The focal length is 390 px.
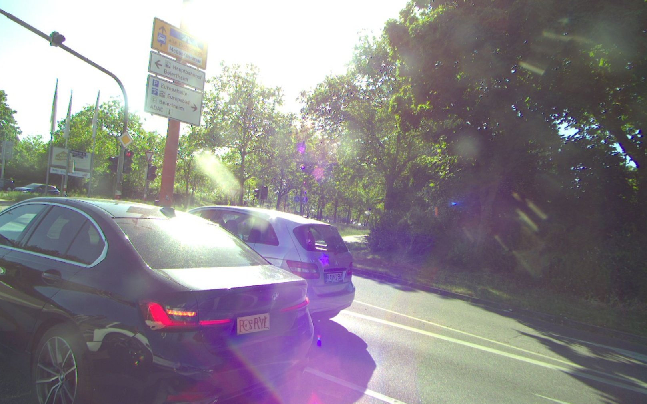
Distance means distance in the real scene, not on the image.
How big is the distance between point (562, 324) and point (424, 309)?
3416mm

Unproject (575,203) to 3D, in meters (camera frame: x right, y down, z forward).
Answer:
(8.99, 0.08, 14.55)

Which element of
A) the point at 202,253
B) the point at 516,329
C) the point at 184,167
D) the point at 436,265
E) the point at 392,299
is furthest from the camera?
the point at 184,167

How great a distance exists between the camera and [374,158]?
3038 cm

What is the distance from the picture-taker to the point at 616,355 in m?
6.87

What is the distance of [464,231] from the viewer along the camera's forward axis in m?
16.1

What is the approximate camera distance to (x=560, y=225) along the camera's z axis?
13.1 m

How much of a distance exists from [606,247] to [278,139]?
25317 millimetres

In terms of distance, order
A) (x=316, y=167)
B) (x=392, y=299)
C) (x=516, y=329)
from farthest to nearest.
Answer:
(x=316, y=167), (x=392, y=299), (x=516, y=329)

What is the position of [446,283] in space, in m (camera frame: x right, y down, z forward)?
(3.73, 2.41, 12.12)

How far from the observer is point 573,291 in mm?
11630

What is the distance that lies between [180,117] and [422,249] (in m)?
10.1

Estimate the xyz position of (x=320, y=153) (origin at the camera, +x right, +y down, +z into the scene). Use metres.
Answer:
(-0.27, -3.75, 32.22)

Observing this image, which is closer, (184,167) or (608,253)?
(608,253)

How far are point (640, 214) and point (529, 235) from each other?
3.82m

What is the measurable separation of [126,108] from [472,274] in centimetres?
3805

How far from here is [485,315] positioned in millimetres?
8993

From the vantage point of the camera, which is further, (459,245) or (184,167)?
(184,167)

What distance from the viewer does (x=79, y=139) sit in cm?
6130

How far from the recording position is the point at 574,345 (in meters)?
7.24

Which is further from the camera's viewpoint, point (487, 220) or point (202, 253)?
point (487, 220)

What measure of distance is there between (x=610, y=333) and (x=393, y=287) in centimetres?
501

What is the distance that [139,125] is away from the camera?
127ft
